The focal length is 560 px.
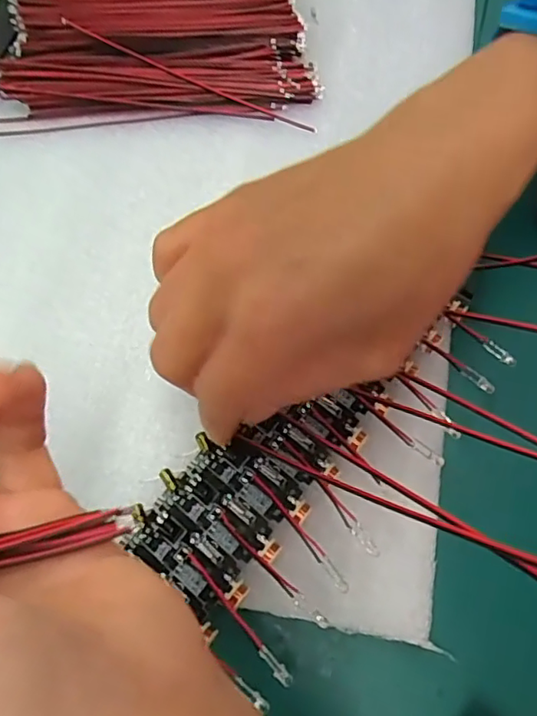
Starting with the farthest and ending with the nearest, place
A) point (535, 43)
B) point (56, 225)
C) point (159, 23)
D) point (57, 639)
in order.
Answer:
point (159, 23) → point (56, 225) → point (535, 43) → point (57, 639)

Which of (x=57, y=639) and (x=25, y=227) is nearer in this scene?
(x=57, y=639)

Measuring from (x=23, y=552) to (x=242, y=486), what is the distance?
0.079 metres

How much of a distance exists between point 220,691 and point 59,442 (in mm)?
115

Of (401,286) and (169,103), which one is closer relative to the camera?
(401,286)

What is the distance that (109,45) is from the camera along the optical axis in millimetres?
260

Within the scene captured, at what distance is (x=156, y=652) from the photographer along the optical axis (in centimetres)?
11.4

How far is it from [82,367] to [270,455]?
0.259 ft

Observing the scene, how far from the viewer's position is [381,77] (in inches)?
10.35

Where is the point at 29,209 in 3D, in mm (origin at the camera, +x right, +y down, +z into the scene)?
(-101, -63, 241)

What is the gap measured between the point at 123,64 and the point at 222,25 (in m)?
0.051

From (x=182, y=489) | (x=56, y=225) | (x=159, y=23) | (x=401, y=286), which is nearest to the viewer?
(x=401, y=286)

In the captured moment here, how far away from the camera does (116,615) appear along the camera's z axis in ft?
0.391

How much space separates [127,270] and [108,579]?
0.133m

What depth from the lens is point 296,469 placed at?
19.6cm

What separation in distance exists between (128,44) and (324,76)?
0.308ft

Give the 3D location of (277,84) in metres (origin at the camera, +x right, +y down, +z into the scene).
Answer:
(0.004, -0.128, 0.256)

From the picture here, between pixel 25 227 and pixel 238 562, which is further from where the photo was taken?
pixel 25 227

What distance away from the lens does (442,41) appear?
0.268 meters

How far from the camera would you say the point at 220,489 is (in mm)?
196

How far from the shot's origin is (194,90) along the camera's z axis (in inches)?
10.04

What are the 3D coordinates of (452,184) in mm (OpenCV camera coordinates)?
(47, -44, 139)

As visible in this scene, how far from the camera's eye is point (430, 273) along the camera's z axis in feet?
0.466
